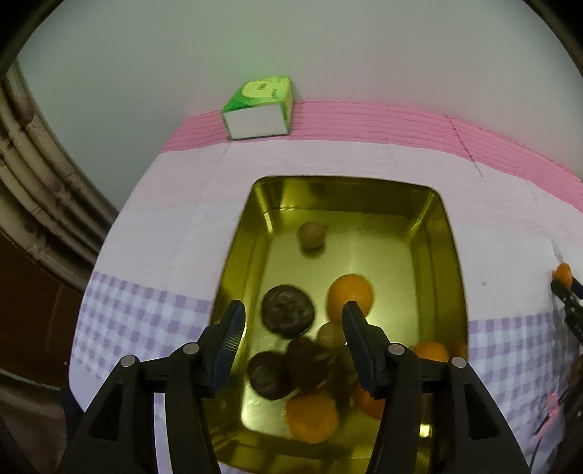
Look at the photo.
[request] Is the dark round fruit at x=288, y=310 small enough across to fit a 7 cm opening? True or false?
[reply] true
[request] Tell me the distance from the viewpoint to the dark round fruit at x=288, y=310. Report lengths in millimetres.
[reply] The camera is 159 mm from the dark round fruit at x=288, y=310.
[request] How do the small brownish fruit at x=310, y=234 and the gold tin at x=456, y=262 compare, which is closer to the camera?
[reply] The gold tin, by the look of it.
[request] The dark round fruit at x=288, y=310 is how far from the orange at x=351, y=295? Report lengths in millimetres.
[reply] roughly 46 mm
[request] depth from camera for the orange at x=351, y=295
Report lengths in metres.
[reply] Looks like 0.149 m.
